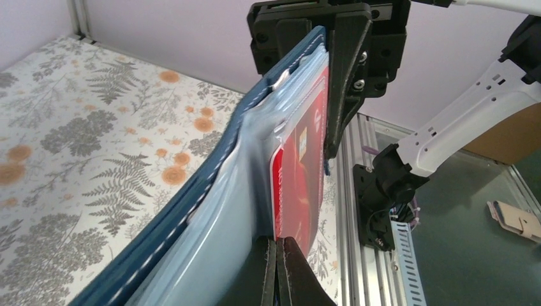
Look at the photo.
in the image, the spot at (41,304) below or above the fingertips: Below.
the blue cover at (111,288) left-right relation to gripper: Left.
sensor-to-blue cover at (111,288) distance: 0.05 m.
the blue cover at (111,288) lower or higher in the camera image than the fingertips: Lower.
